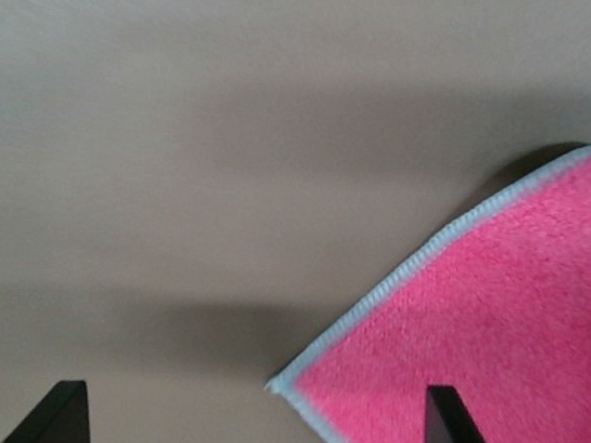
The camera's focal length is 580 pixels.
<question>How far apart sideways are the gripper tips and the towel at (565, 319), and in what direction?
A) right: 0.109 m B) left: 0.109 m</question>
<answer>A) right: 0.109 m</answer>
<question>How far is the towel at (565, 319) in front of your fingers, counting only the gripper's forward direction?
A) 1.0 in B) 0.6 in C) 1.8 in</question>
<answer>C) 1.8 in</answer>
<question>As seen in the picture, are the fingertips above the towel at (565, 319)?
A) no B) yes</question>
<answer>A) no</answer>
